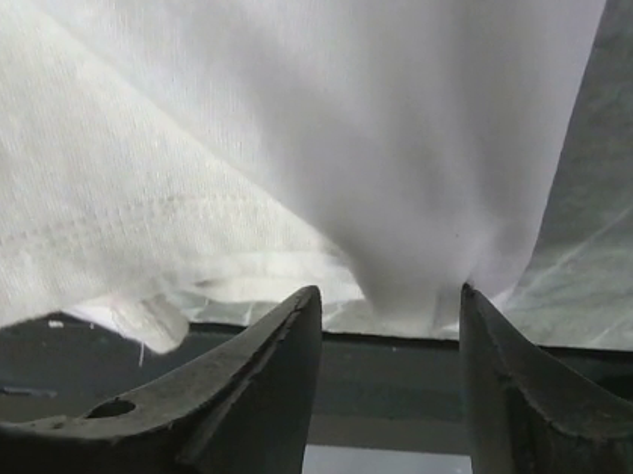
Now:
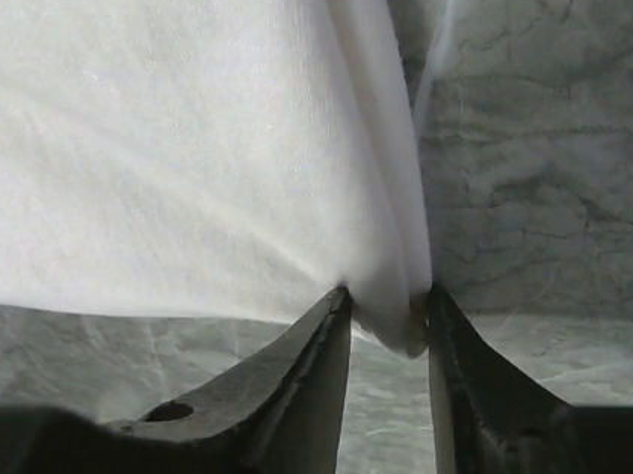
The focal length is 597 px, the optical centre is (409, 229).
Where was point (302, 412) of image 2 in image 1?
on the gripper
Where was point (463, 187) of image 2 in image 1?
moved
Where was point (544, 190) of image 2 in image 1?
moved
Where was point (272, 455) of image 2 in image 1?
on the gripper
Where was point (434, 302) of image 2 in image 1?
on the gripper
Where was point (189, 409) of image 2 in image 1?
on the gripper
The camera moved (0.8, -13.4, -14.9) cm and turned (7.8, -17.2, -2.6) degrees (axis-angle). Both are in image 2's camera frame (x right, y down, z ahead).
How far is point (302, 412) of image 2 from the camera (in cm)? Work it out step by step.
In image 1: it moves with the camera, so can't triangulate
Depth by eye ≈ 8.9 cm
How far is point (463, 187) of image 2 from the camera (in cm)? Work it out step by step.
In image 1: it moved, so can't triangulate
Depth by eye ≈ 11.9 cm
